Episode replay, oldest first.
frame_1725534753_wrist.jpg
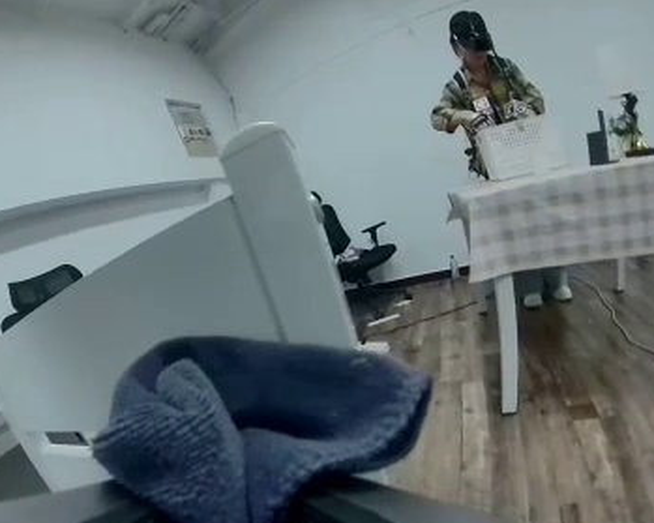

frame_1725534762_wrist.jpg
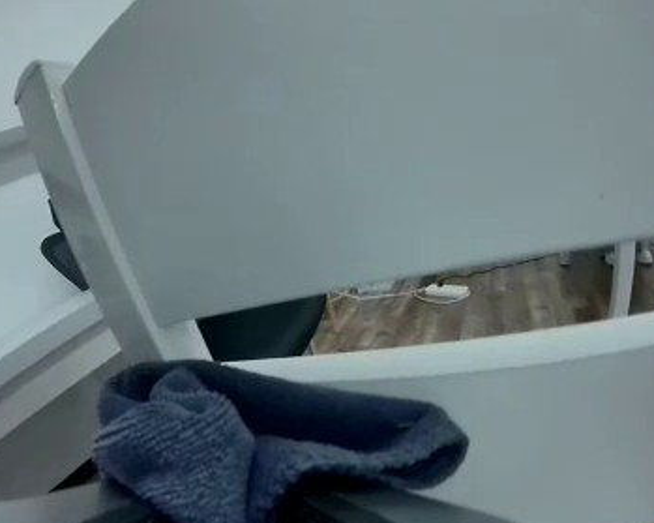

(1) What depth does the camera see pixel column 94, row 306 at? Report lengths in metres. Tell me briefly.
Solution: It's 0.23 m away.
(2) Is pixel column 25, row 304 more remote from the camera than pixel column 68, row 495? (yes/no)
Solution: yes
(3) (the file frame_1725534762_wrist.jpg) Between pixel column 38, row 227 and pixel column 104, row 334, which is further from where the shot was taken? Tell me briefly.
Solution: Looks like pixel column 38, row 227.
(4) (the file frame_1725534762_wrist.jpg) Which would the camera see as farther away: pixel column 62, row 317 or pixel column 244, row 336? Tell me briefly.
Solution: That would be pixel column 244, row 336.
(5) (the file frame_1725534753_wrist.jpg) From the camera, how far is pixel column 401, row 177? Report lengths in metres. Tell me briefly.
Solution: Close to 2.41 m.
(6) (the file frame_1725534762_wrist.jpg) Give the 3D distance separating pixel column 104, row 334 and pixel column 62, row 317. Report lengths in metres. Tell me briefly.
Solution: They're about 0.06 m apart.
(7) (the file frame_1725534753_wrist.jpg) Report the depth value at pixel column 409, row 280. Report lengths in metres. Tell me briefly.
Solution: Pixel column 409, row 280 sits about 2.57 m away.
